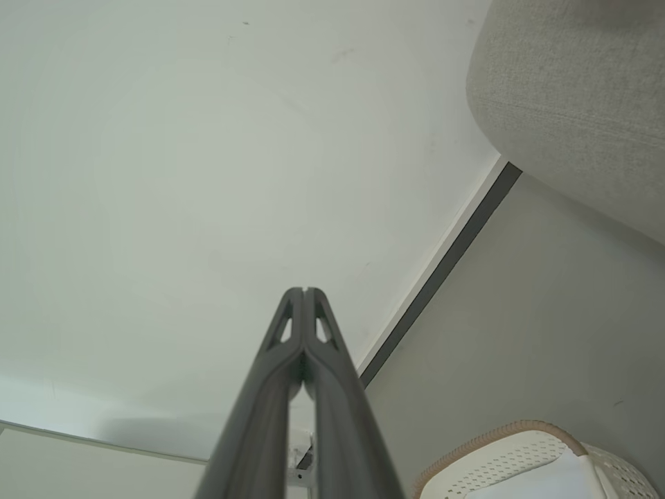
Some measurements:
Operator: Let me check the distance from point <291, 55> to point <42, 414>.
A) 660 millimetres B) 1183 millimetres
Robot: B
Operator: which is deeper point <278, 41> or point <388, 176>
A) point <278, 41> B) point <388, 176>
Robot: B
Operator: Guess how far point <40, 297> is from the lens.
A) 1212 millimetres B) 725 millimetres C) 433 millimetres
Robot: B
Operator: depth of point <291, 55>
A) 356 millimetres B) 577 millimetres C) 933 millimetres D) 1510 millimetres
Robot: B
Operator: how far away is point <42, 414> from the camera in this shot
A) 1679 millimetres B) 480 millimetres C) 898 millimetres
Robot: C
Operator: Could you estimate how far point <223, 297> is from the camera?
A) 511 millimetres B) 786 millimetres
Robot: B
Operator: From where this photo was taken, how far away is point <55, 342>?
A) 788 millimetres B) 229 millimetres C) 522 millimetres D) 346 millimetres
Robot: A
